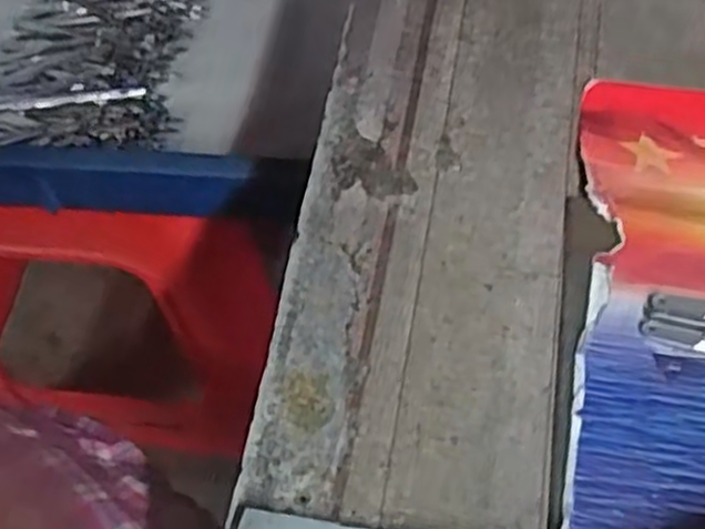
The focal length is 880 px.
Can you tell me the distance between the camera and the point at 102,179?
50.4 centimetres

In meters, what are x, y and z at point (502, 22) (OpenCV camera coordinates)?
(0.068, -0.109, 0.401)

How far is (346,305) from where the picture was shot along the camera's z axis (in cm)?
32.9

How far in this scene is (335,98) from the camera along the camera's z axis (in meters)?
0.380

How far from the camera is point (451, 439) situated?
301 mm

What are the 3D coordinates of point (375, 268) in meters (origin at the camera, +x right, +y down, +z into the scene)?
(0.009, 0.002, 0.337)

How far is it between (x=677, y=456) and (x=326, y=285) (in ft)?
0.453

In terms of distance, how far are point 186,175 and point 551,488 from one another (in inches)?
11.26

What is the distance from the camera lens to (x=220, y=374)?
72.1 cm

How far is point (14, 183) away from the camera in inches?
20.61

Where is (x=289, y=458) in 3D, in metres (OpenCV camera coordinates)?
(-0.022, 0.067, 0.300)

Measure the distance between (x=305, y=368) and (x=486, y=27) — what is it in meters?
0.184

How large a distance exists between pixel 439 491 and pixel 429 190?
0.123m

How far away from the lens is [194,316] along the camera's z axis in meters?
0.656

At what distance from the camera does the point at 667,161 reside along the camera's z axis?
35.7cm

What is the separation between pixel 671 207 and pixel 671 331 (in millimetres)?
54

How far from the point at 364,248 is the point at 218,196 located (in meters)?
0.192

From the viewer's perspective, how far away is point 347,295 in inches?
13.06
